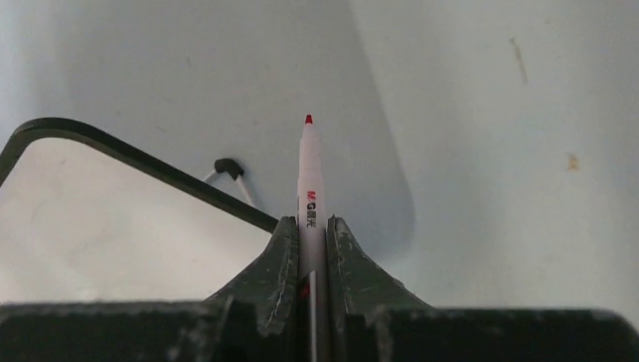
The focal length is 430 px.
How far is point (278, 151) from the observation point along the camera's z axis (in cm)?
30.7

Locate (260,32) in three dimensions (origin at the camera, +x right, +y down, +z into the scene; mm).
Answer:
(-41, -103, 296)

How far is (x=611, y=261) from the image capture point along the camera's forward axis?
0.703 feet

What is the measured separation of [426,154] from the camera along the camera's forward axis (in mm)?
253

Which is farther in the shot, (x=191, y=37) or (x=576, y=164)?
(x=191, y=37)

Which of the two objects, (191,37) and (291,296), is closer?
(291,296)

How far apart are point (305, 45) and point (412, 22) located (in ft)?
0.238

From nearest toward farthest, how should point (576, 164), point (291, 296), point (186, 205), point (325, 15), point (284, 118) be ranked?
point (291, 296)
point (186, 205)
point (576, 164)
point (325, 15)
point (284, 118)

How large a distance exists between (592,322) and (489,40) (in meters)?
0.218

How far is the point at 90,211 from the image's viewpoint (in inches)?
7.19

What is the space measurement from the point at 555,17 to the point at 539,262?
127 mm

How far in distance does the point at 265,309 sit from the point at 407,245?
209mm

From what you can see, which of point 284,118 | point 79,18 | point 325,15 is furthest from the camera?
point 79,18

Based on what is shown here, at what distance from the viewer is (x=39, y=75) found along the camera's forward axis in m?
0.450

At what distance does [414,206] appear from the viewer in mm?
262

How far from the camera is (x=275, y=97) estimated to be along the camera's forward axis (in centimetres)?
30.0

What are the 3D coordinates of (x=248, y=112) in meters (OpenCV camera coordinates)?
(-0.052, -0.051, 0.314)

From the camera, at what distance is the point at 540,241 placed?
0.752 feet

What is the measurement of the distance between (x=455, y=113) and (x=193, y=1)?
213 millimetres

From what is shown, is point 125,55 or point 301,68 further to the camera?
point 125,55

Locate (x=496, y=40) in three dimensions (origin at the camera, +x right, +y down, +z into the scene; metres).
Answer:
(0.093, -0.073, 0.222)

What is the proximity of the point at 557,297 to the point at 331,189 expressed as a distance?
0.478 ft

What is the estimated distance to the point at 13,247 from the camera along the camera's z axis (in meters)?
0.201
